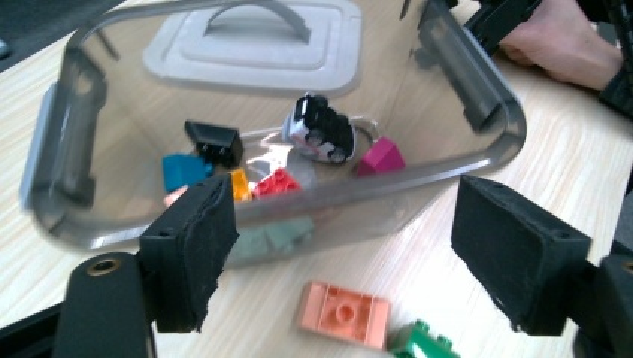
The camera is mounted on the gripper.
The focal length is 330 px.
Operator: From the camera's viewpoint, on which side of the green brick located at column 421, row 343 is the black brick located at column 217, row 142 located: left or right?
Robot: left
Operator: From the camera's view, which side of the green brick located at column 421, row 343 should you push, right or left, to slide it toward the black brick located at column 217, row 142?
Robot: right
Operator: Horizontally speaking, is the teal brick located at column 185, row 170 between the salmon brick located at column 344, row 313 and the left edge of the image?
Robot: yes
